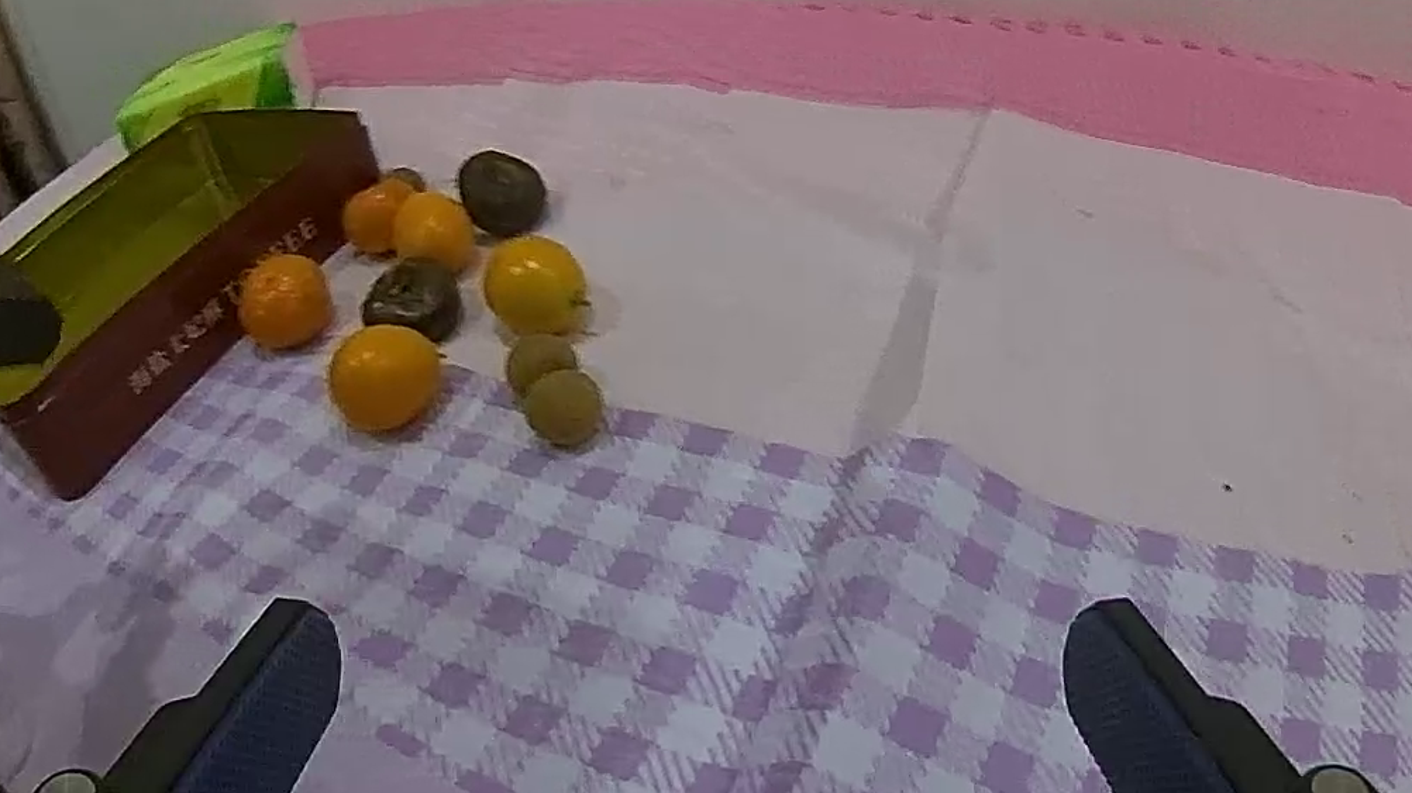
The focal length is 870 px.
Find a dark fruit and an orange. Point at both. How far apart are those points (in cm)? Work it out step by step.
Dark fruit: at (420, 292), depth ≈ 34.4 cm
Orange: at (381, 373), depth ≈ 29.5 cm
Gap in the image plane ≈ 3.2 cm
Depth gap = 34.4 - 29.5 = 4.9 cm
Total distance = √(gap in the image plane² + depth gap²) = √(3.2² + 4.9²) = 5.9 cm
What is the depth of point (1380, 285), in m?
0.292
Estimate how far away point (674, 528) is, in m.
0.260
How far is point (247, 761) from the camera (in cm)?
7.5
